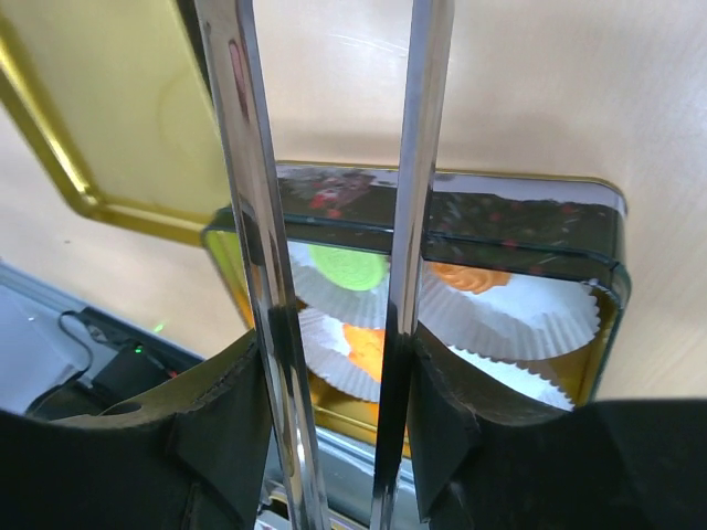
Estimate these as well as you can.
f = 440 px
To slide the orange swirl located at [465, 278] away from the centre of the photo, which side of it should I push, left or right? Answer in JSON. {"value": "left"}
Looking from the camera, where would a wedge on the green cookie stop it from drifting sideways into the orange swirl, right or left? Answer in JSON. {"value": "right"}
